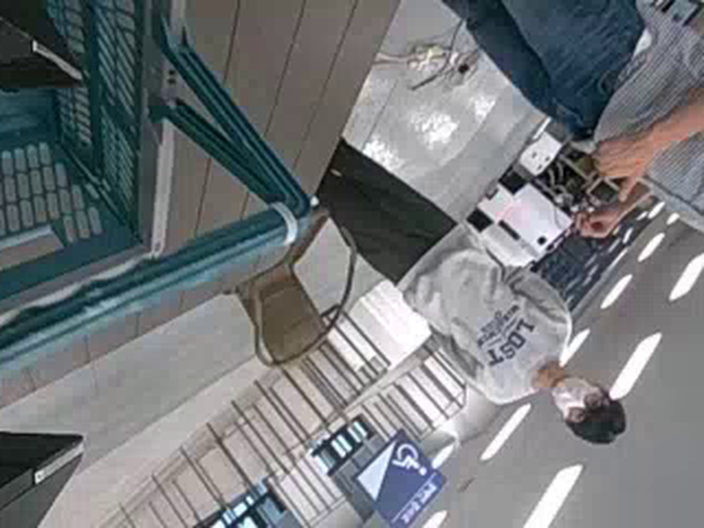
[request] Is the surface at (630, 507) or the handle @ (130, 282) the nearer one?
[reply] The handle @ (130, 282) is closer.
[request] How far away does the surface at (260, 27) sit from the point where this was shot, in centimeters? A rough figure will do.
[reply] Roughly 47 centimeters from the viewpoint.
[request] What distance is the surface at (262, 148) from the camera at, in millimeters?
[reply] The camera is 212 millimeters from the surface at (262, 148).
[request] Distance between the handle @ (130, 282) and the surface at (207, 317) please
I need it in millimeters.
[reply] About 2982 millimeters apart.
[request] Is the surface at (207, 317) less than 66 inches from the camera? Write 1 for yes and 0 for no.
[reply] 0
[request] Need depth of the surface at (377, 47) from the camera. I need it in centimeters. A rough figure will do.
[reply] I'd say 64 centimeters.
